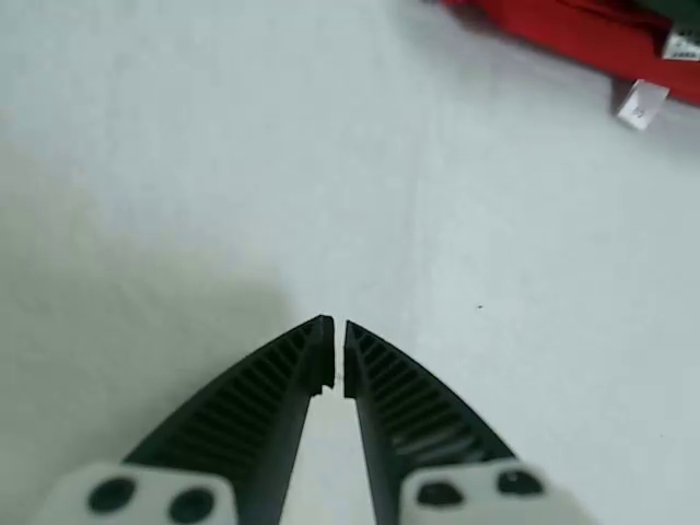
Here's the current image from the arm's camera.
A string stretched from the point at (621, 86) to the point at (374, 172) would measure 11 centimetres.
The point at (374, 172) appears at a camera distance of 15 centimetres.
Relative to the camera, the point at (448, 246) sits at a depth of 16 centimetres.
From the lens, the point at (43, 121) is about 12 centimetres away.
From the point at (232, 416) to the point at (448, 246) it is 9 centimetres.
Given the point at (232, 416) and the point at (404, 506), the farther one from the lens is the point at (232, 416).
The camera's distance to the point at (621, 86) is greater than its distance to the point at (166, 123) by 5 centimetres.
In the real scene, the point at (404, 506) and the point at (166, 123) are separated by 11 centimetres, point to point.
